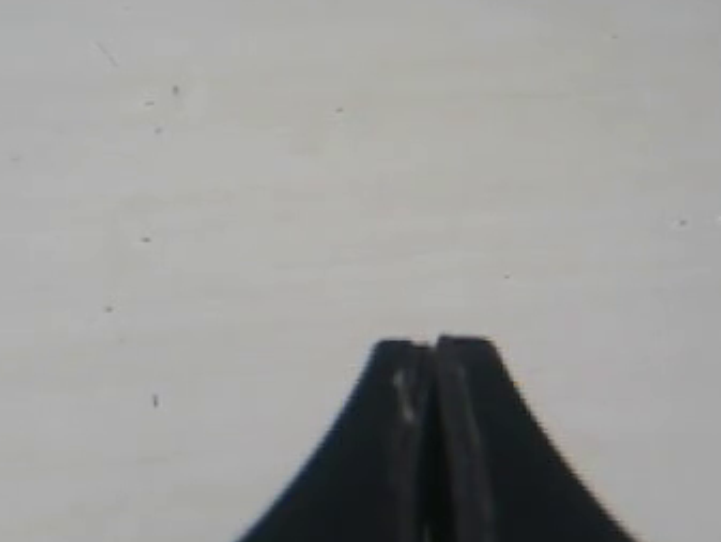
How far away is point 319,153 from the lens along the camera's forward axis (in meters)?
0.476

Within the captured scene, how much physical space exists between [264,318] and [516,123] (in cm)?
16.4

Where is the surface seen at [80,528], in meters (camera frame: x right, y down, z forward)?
(-0.083, 0.075, 0.338)

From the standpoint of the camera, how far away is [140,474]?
0.350 meters

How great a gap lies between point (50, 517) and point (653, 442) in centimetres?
18.9

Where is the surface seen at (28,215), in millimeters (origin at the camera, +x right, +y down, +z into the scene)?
(-137, -24, 453)

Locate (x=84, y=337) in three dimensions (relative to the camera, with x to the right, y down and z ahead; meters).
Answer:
(-0.099, 0.023, 0.398)

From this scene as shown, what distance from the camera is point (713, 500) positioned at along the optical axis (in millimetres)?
331

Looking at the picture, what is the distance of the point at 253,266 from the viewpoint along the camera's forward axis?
42.0 centimetres

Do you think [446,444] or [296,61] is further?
[296,61]

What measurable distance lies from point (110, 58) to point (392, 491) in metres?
0.496

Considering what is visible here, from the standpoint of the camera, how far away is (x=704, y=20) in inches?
21.82

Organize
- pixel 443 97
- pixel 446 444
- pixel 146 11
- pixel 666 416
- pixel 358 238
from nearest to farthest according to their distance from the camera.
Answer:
pixel 446 444 < pixel 666 416 < pixel 358 238 < pixel 443 97 < pixel 146 11

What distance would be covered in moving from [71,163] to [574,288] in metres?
0.230

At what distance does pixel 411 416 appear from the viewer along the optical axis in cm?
9.8

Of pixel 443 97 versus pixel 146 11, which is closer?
pixel 443 97

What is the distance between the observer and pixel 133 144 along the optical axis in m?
0.488

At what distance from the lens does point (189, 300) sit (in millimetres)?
408

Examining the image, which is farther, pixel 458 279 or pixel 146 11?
pixel 146 11

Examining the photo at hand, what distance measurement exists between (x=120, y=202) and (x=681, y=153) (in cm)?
24.7

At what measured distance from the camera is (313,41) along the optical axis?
552mm

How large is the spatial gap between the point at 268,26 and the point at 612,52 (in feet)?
0.610

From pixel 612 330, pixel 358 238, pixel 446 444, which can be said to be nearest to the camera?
pixel 446 444
